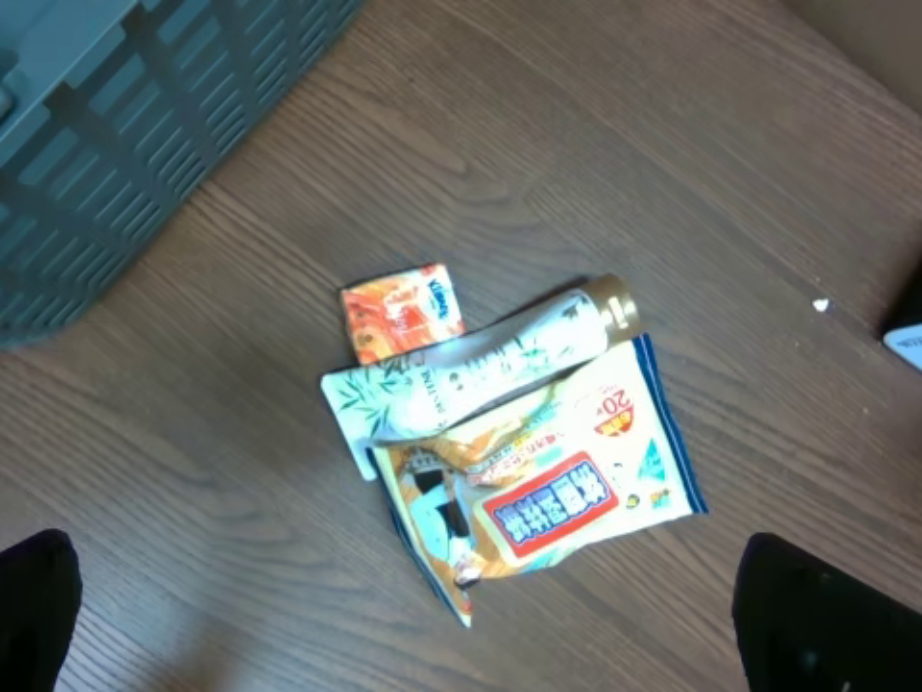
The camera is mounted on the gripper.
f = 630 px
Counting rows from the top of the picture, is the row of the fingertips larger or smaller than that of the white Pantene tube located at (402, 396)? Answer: Larger.
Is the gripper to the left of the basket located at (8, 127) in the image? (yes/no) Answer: No.
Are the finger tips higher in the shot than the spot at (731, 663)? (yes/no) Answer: Yes.
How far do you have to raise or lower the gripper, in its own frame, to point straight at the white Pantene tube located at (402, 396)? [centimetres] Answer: Down 14 centimetres.
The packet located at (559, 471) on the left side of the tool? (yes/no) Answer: No.
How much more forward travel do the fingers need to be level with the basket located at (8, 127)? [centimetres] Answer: Approx. 13 centimetres.
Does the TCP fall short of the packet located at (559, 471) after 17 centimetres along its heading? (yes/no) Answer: Yes.
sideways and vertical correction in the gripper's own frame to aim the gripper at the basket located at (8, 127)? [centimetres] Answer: Left 12 centimetres and up 5 centimetres.
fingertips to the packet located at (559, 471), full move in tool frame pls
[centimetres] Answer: Right 11 centimetres, down 19 centimetres and forward 27 centimetres.
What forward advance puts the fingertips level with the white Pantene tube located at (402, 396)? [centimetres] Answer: Approx. 28 centimetres.
